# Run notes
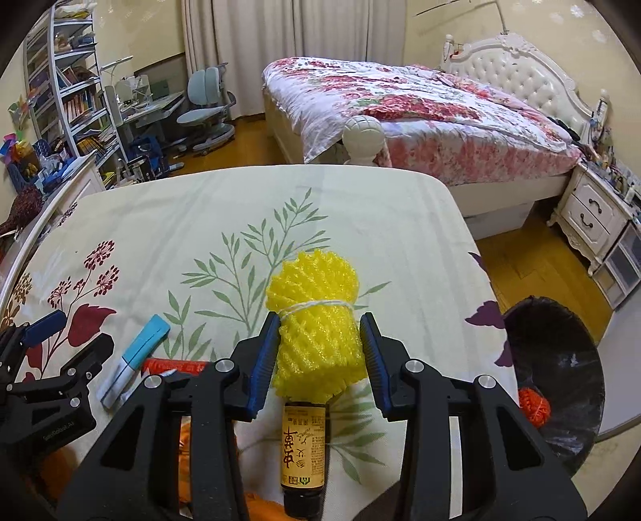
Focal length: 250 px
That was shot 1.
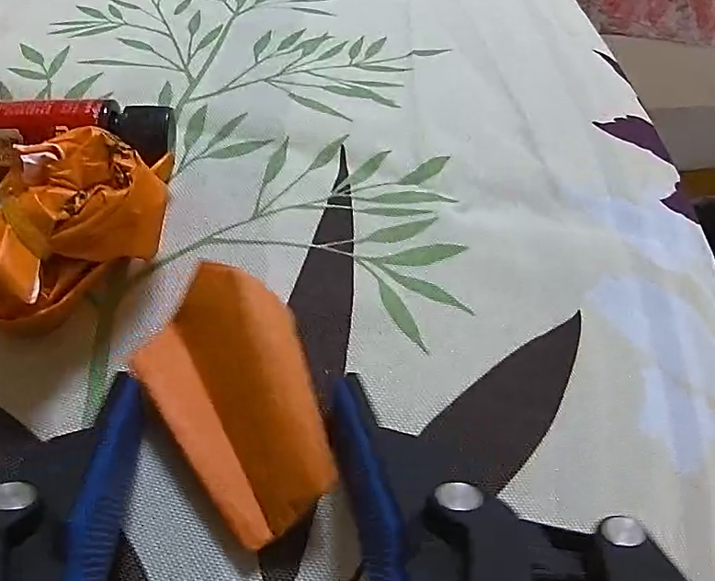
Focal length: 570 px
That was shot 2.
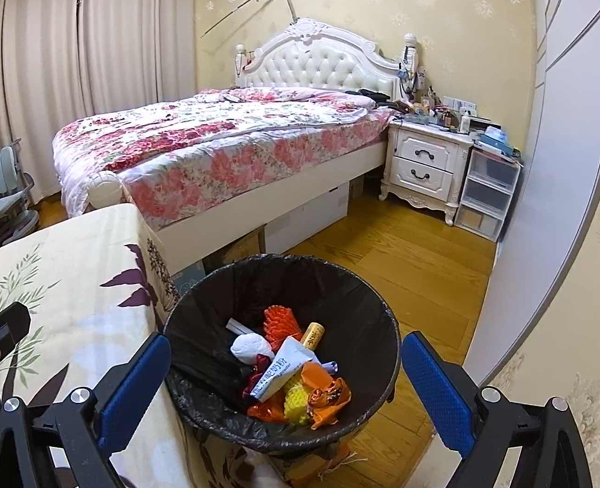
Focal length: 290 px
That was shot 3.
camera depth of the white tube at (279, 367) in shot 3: 32.1cm.
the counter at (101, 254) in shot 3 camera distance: 30.2cm.
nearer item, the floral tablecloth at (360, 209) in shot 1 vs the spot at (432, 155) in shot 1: The floral tablecloth at (360, 209) in shot 1.
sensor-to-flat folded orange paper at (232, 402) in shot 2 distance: 11.0cm.
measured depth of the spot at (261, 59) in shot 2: 21.0cm.
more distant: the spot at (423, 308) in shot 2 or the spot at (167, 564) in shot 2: The spot at (423, 308) in shot 2.
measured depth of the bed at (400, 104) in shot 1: 53.7cm.
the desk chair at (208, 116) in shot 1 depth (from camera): 174.0cm.
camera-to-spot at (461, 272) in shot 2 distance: 16.2cm.
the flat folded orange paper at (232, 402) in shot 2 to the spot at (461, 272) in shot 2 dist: 8.0cm.
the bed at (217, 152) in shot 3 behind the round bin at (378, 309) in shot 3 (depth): 48.7cm.
